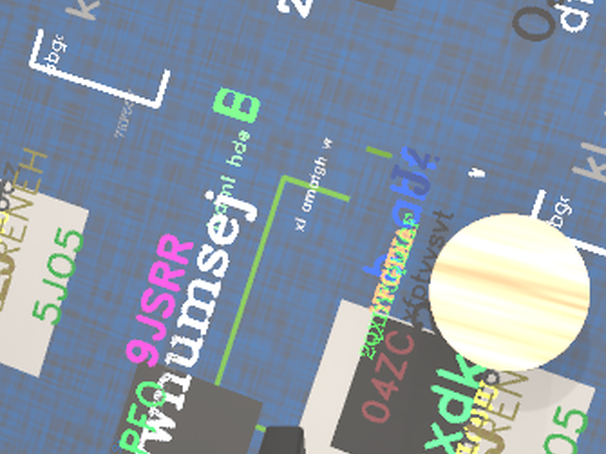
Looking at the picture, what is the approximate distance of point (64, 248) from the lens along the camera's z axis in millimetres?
201

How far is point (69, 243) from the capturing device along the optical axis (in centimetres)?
20.0

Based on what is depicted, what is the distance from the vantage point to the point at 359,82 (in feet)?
0.595

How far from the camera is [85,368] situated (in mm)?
198

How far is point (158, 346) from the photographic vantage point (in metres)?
0.193

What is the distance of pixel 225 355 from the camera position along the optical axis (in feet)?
0.616

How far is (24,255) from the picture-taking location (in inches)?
8.01

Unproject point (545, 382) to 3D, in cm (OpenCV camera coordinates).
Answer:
(7.0, 4.5, 16.6)

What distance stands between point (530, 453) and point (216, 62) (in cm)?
14.9

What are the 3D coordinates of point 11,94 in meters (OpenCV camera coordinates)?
(-0.091, -0.041, 0.206)

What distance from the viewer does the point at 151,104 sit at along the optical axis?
0.641 ft
